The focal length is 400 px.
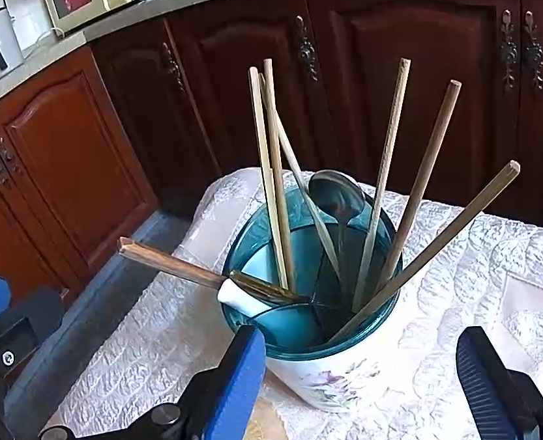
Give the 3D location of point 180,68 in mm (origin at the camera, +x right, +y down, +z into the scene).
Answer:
(-253, -393, 990)

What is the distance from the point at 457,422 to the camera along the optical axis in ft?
0.805

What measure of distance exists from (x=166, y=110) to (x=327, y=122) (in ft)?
1.673

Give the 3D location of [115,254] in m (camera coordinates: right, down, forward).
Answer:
(-0.571, 0.119, 1.375)

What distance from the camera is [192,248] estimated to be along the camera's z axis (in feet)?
1.520

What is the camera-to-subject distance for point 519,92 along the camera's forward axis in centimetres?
58.8

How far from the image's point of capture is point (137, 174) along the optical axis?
54.97 inches

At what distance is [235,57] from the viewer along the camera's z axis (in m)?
0.882

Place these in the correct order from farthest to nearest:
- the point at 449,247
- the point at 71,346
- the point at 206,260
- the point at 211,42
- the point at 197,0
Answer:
1. the point at 71,346
2. the point at 211,42
3. the point at 197,0
4. the point at 206,260
5. the point at 449,247

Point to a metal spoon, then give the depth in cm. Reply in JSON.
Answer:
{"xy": [338, 194], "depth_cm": 26.5}

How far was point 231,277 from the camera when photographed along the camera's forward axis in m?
0.239

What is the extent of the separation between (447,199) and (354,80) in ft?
1.102

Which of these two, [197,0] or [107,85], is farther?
[107,85]

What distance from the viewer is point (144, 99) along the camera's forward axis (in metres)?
1.146

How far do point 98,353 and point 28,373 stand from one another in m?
1.001

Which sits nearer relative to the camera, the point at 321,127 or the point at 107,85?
the point at 321,127

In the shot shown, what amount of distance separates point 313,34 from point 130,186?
0.900m

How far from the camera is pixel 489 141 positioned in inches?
27.13
